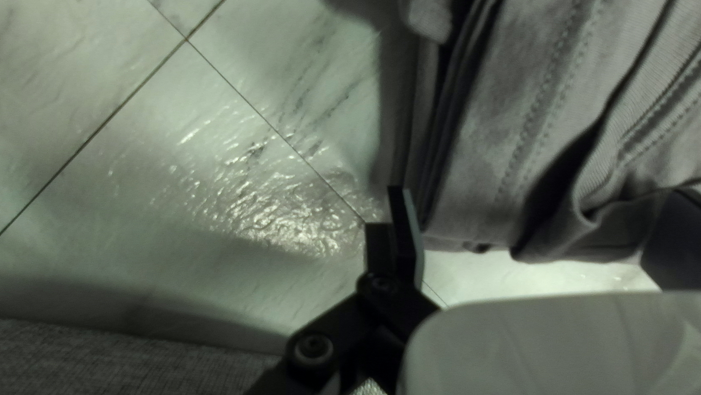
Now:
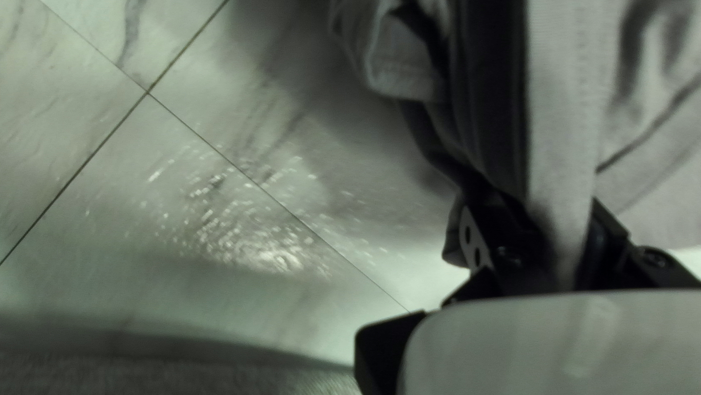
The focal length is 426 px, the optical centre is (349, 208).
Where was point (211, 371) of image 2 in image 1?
[235, 360]
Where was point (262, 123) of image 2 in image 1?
[313, 86]
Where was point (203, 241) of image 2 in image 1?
[236, 215]
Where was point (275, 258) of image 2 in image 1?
[313, 241]
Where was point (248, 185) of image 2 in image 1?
[291, 156]
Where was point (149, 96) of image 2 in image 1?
[188, 43]
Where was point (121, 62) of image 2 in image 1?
[158, 0]
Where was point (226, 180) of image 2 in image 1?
[268, 149]
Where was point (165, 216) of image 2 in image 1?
[196, 184]
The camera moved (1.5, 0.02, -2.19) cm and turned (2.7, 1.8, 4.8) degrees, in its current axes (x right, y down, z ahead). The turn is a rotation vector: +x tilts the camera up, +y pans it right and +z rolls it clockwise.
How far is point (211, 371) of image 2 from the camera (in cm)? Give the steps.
In image 1: (235, 360)
Lens distortion: small
Corrected for the turn = (235, 360) rotated by (-2.7, -1.8, -4.8) degrees = (233, 394)
Shift in y = 394 - 371 = 23 px
Pixels from centre = 394 - 208 = 186 px
Depth = (focal length * move down - pixels from centre * move ahead) / shift = (426 * 0.02 - 186 * (-2.19)) / 23 = (8.52 - (-407.34)) / 23 = 415.86 / 23 = 18.1 cm
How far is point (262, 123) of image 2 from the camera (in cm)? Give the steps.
In image 1: (313, 86)
Lens distortion: small
Corrected for the turn = (313, 86) rotated by (-2.7, -1.8, -4.8) degrees = (291, 111)
Shift in x = 291 - 262 = 29 px
Pixels from centre = 291 - 349 = -58 px
Depth = (focal length * move right - pixels from centre * move ahead) / shift = (426 * 1.5 - (-58) * (-2.19)) / 29 = (639 - 127.02) / 29 = 511.98 / 29 = 17.7 cm
